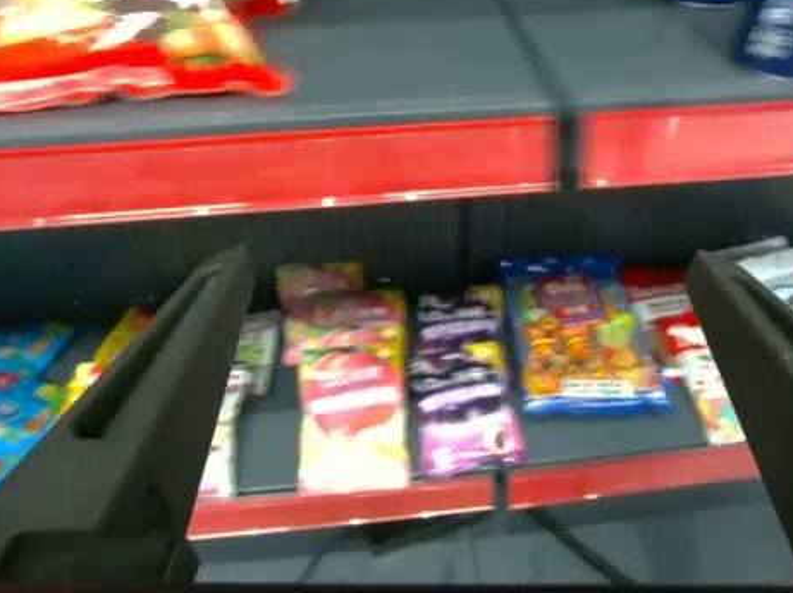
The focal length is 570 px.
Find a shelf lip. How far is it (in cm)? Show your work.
Position in the image: (670, 145)
Opposite edges: (779, 101), (784, 175)
Size in the image = sqrt((784 - 779)^2 + (175 - 101)^2) = 74 px
Physical size ≈ 4.1 cm
Depth = focal length * physical size / size in the image = 570 * 4.1 / 74 = 31.6 cm
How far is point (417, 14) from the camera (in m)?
0.409
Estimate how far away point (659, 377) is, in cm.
66.2
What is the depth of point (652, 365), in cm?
65.9
